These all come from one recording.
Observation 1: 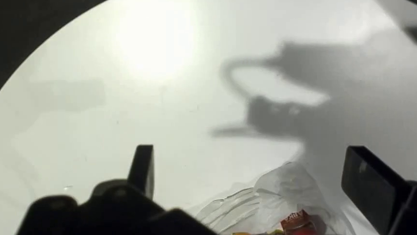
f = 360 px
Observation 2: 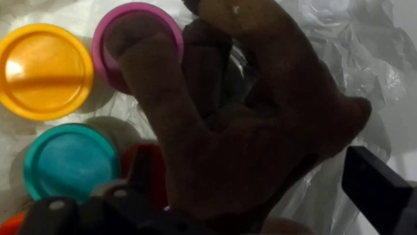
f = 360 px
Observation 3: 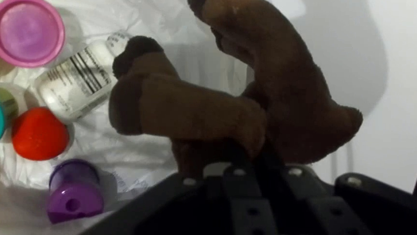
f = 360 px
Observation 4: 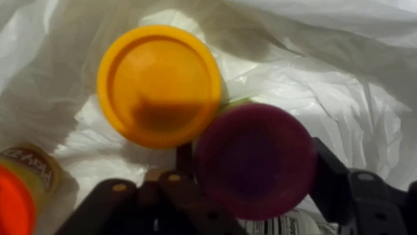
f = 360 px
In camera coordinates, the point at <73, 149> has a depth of 8 in.
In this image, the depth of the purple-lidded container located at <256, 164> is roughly 6 in.
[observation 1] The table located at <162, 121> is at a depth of 22 in.
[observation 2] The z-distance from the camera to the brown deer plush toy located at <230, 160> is 6 in.
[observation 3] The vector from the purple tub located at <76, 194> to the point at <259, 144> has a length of 8 in.
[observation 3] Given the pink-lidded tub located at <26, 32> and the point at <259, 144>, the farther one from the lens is the pink-lidded tub located at <26, 32>.
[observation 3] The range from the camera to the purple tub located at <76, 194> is 11 in.
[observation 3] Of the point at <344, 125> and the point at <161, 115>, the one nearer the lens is the point at <161, 115>.
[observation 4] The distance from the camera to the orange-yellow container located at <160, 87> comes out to 6 in.
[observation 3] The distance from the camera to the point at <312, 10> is 15 in.
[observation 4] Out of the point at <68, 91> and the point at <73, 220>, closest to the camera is the point at <73, 220>.
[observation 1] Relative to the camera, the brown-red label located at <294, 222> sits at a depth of 20 in.
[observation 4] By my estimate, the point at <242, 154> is 6 in from the camera.
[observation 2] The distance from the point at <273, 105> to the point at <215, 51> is 2 in.
